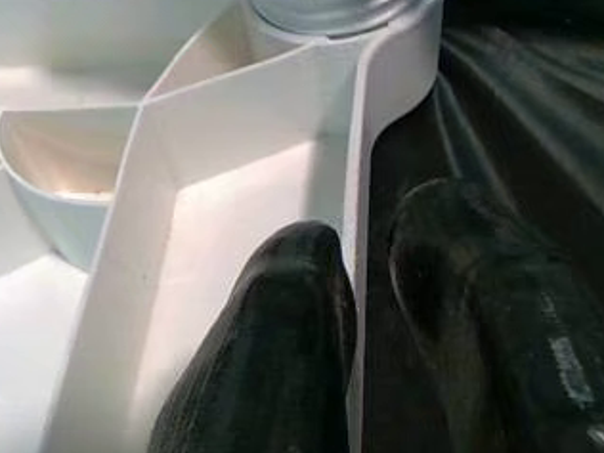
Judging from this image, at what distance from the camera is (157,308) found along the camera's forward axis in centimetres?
16.9

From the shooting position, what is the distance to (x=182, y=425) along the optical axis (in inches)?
2.58

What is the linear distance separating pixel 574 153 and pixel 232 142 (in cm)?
8.5

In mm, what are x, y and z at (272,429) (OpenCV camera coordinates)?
(-2, 16, 63)

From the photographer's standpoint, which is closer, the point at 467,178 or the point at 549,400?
the point at 549,400

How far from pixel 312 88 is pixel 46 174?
0.067 m

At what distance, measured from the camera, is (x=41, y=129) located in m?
0.179

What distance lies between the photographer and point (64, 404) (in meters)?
0.144

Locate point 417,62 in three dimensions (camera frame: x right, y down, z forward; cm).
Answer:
(2.9, -4.2, 19.3)

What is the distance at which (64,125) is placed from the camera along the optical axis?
0.590ft

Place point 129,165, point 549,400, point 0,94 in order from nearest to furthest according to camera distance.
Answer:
point 549,400 < point 129,165 < point 0,94

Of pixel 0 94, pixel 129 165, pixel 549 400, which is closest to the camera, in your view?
pixel 549 400

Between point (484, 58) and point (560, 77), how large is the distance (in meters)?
0.021

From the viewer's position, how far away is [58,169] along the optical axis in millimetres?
186

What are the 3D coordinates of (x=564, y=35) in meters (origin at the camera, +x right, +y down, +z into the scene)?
(0.074, -0.054, 0.214)

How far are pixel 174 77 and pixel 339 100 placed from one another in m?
0.040

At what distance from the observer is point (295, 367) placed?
0.223 feet

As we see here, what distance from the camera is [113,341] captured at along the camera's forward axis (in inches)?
6.21

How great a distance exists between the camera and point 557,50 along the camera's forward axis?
21.2 cm

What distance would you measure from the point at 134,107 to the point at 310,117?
4.2 centimetres

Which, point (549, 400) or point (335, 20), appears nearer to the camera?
point (549, 400)
